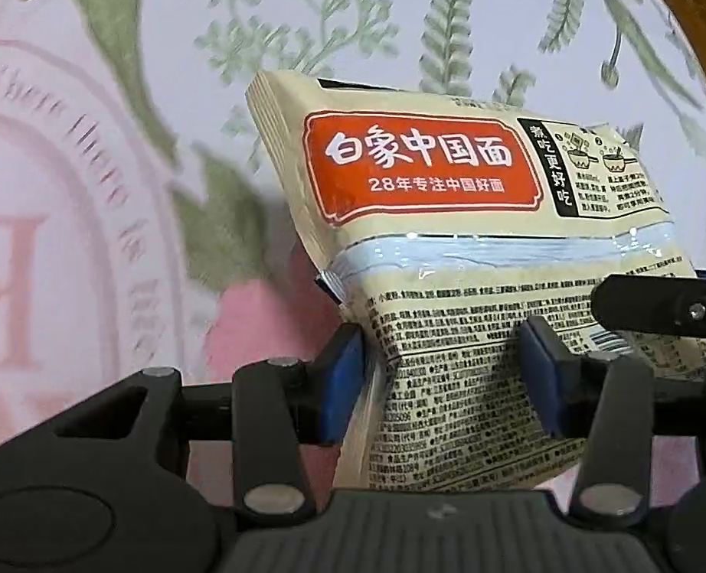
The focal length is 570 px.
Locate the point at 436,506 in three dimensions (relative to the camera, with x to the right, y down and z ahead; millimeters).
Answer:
(9, 26, 64)

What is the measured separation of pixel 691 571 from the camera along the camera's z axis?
0.047 metres

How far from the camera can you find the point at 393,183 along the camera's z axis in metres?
0.155

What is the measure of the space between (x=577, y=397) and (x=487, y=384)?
0.144ft

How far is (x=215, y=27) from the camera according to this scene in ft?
0.988

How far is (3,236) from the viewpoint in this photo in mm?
233

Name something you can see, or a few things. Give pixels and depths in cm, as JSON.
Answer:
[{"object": "flowered bedspread", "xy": [49, 112], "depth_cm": 25.8}, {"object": "cream noodle pack", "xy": [432, 173], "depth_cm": 15.9}]

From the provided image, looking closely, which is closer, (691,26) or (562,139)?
(562,139)

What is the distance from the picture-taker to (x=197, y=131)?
0.902 feet

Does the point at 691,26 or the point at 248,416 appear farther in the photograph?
the point at 691,26

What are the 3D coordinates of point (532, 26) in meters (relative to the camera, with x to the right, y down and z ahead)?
(0.128, -0.188, 0.371)

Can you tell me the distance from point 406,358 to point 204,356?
0.412 ft

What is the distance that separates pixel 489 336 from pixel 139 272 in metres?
0.165

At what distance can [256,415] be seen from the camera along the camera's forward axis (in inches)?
3.46

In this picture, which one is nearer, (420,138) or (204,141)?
(420,138)

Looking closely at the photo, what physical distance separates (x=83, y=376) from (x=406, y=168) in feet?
0.536

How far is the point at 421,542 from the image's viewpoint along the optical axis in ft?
0.193

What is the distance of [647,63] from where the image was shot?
39.0 cm
